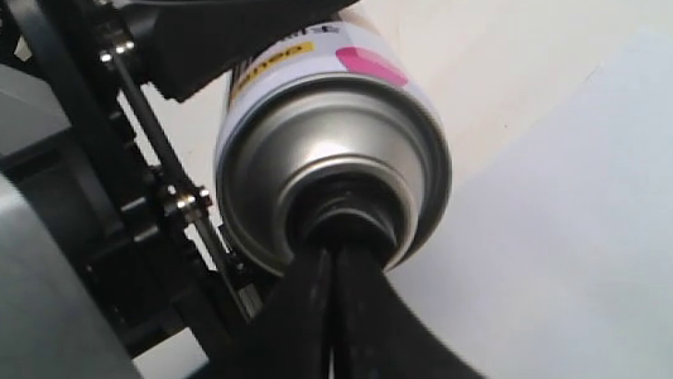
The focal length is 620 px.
- How far does the hand need to go straight ahead to be even with the spray can? Report lengths in centimeters. Just the number.
= 3.1
- Homework: in the wrist camera image, how far above or below the gripper axis is the spray can? Report lengths in centimeters.
= 2.9 up
